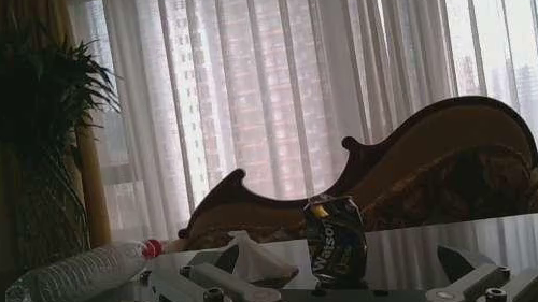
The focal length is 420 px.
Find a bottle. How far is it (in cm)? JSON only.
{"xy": [47, 290], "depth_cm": 48.0}
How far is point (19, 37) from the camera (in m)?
1.858
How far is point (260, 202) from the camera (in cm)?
198.3
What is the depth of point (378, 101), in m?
2.496
